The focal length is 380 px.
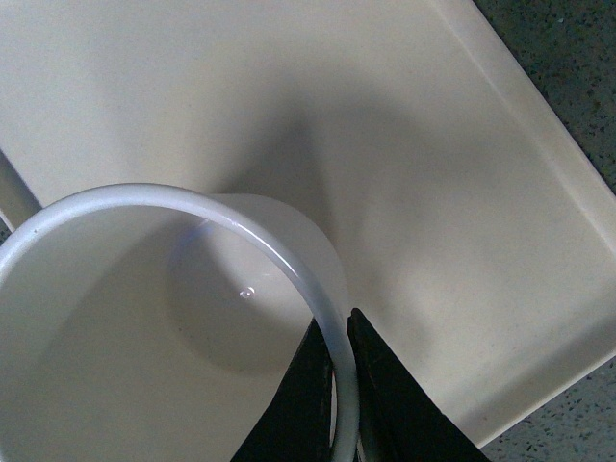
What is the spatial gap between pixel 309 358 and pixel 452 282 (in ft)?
0.354

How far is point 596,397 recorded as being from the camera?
168 mm

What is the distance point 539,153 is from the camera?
0.544 feet

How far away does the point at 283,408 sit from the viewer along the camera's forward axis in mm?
65

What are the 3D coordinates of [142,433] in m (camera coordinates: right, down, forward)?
(-0.050, 0.060, 0.116)

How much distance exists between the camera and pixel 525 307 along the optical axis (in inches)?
6.57

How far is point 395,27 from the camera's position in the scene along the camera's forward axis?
0.165 metres

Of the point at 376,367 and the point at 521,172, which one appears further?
the point at 521,172

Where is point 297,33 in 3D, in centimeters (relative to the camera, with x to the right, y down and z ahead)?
(-0.5, -8.7, 16.4)

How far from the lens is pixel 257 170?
0.538ft

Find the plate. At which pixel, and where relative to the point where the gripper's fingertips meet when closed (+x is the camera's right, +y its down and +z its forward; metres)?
[434, 173], offset (0.047, -0.049, 0.065)

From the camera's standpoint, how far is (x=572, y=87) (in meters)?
0.165

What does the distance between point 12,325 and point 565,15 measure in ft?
0.748

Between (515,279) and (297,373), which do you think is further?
(515,279)

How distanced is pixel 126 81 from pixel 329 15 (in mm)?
92

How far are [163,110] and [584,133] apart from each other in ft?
0.599

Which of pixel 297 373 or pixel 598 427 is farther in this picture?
pixel 598 427

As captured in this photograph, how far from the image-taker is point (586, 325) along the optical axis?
167mm
